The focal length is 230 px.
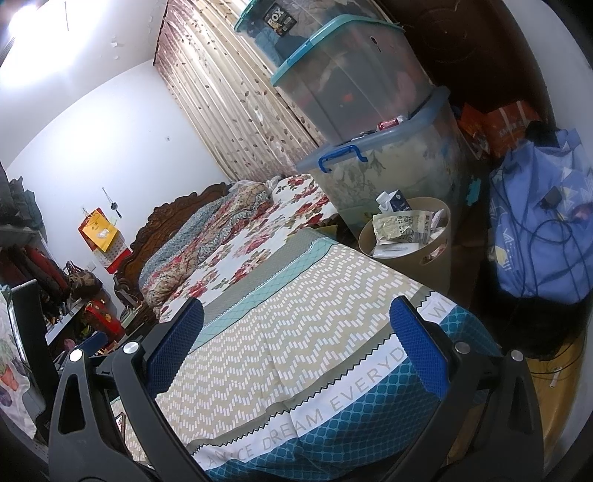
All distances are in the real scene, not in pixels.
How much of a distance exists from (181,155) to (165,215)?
0.744 meters

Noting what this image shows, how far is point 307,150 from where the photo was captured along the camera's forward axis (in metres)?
1.574

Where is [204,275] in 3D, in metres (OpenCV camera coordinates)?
(-0.562, 0.223, 1.302)

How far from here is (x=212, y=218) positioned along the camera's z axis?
2.110 meters

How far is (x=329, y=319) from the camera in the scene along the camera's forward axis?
34.6 cm

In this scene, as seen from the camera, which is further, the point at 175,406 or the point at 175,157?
the point at 175,157

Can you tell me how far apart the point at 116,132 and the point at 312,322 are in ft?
9.623

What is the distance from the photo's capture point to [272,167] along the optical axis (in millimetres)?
1938

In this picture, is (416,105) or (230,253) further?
(230,253)

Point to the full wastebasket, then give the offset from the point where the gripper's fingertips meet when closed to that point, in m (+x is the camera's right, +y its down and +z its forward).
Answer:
(426, 256), offset (0.248, -0.002, 0.257)

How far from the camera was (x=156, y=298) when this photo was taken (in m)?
1.345

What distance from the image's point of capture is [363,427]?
0.174 meters

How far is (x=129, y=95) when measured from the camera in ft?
6.091

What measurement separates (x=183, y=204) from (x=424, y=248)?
2.510 m

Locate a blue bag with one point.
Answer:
[537, 237]

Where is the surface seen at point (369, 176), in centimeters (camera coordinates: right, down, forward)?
(19.7, -16.7, 57.6)

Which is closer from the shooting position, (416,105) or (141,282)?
(416,105)

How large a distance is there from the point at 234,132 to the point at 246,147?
198 mm

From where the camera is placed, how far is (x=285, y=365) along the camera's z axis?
308mm
